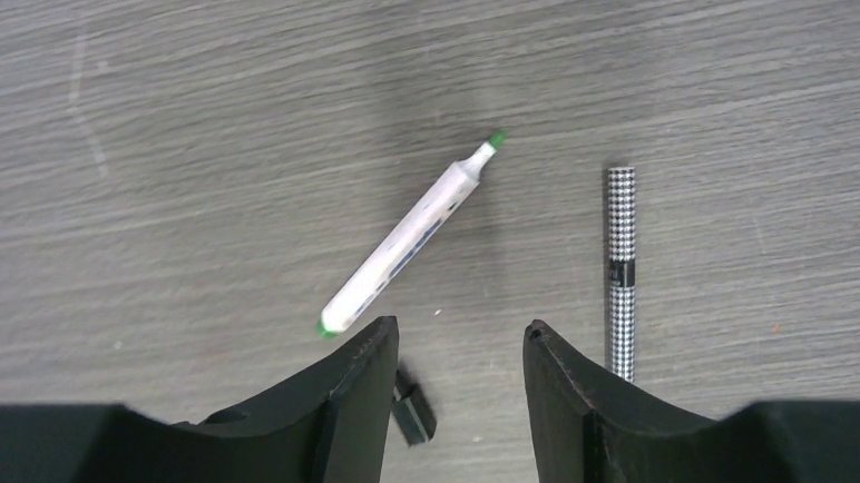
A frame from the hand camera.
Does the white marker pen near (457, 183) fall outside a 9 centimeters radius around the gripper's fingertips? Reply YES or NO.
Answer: NO
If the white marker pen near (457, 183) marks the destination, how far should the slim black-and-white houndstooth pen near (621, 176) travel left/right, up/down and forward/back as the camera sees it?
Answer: 6.0 centimeters to the left / 0.2 centimeters down / 0.5 centimeters forward
